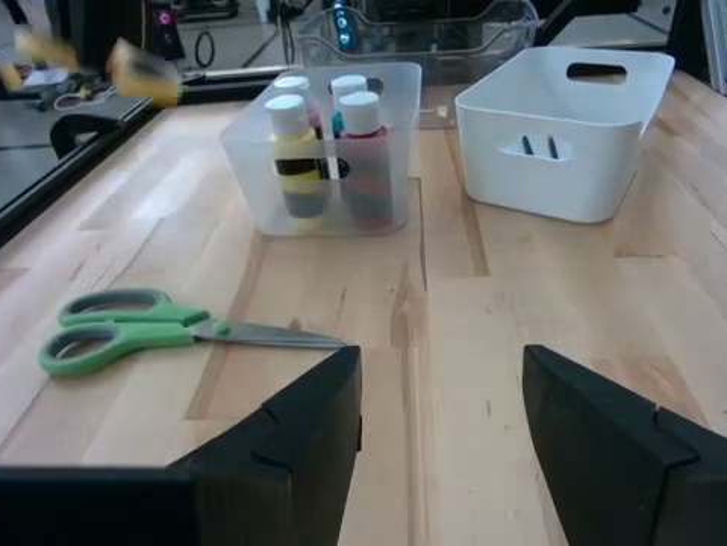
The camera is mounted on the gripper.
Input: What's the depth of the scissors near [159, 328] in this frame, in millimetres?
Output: approx. 315 mm
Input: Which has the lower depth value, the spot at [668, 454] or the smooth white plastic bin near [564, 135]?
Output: the spot at [668, 454]
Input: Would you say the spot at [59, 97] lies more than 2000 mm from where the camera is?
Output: yes
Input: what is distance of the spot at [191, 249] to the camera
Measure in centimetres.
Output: approx. 40.2 cm
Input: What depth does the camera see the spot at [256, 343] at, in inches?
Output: approx. 11.9 in
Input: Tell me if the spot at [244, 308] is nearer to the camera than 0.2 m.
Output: no
